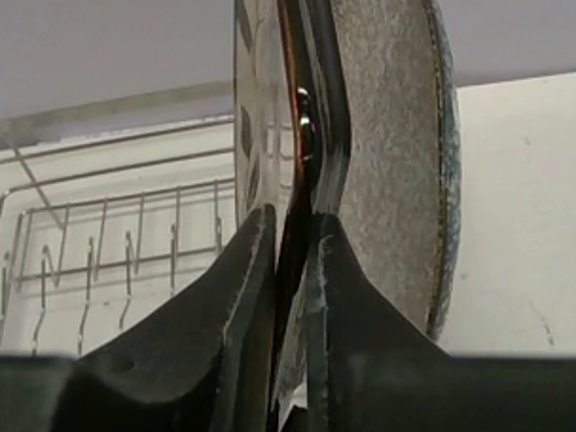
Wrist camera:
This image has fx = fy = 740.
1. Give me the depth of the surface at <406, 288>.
Estimated at 35.3 cm.
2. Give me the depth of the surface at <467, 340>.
Estimated at 50.6 cm.
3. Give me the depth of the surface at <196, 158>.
Estimated at 63.5 cm.
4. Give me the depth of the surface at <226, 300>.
Estimated at 10.0 cm.
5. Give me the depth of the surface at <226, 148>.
Estimated at 63.4 cm.
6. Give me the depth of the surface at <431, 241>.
Estimated at 32.1 cm.
